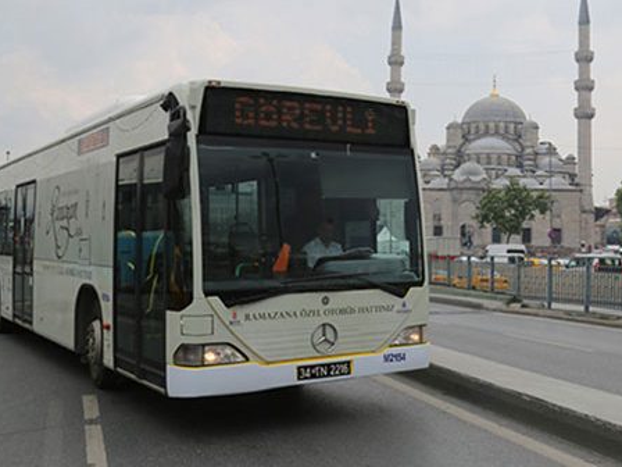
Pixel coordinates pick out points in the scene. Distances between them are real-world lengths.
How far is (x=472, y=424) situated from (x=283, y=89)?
128 inches

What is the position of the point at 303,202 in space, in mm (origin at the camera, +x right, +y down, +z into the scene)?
(-60, -254, 6189)

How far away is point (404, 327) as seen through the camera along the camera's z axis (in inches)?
259

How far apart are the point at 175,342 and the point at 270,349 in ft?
2.38

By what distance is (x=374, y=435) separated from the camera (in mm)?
6108

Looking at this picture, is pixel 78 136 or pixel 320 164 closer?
pixel 320 164

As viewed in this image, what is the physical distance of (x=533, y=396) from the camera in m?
6.61

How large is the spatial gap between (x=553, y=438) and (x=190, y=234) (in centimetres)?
327

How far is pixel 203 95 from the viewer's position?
6009mm

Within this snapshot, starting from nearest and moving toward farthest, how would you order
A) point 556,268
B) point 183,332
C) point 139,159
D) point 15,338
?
1. point 183,332
2. point 139,159
3. point 15,338
4. point 556,268

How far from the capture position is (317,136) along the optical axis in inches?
252

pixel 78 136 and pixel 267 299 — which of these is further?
pixel 78 136

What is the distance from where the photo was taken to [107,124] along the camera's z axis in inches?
304

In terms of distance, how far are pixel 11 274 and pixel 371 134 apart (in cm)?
697

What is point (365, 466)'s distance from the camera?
5.27 m

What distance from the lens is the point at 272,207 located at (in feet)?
19.9

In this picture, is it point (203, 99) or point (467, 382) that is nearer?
point (203, 99)

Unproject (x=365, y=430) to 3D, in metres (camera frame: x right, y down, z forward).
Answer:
(0.45, 1.62, 6.29)

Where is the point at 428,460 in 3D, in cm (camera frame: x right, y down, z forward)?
(84, 162, 540)

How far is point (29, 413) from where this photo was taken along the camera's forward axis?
7038 mm

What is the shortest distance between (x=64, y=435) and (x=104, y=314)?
1.46m

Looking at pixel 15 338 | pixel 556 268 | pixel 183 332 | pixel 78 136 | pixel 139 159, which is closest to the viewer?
pixel 183 332

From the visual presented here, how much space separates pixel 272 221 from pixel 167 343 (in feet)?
4.08
